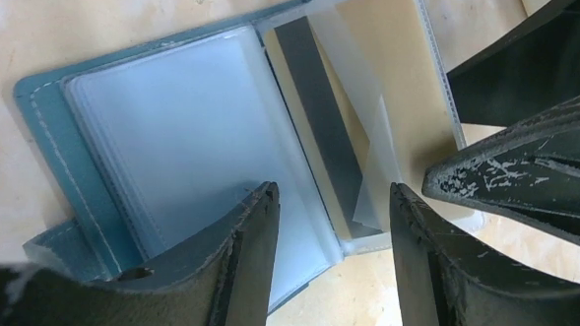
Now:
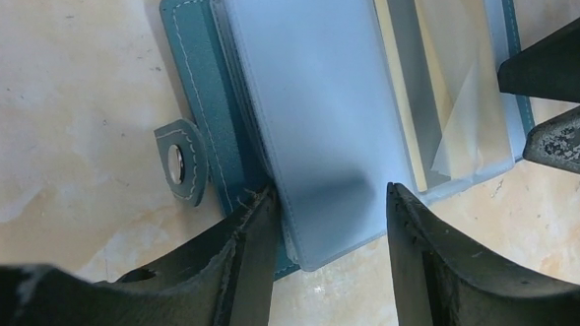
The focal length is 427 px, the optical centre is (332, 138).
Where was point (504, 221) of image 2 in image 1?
[374, 265]
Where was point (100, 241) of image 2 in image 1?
out of view
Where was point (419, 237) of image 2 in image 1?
on the gripper
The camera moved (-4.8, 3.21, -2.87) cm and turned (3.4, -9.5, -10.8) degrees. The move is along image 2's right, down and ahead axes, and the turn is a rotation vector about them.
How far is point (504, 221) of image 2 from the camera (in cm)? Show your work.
Same point in image 1: (374, 265)
Lens distortion: small
Without the rotation = (374, 265) rotated by (-3.4, 9.5, 10.8) degrees = (420, 310)
Disparity in y = 310 − 221 = 89 px
Pixels from centre = 310 − 138 = 172 px
Depth = (focal length × move down − pixels from centre × move ahead) / disparity = (427 × 3.21 − 172 × (-2.87)) / 89 = (1370.67 − (-493.64)) / 89 = 1864.31 / 89 = 20.9 cm
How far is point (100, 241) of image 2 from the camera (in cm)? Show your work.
Same point in image 1: out of view, so can't triangulate
Depth by eye ≈ 13.2 cm
